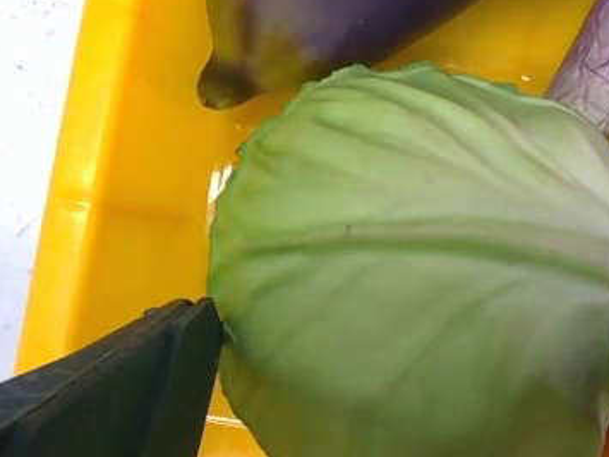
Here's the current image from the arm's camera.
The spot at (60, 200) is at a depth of 162mm.
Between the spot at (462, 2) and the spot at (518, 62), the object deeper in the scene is the spot at (518, 62).
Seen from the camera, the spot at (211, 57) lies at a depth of 192mm.
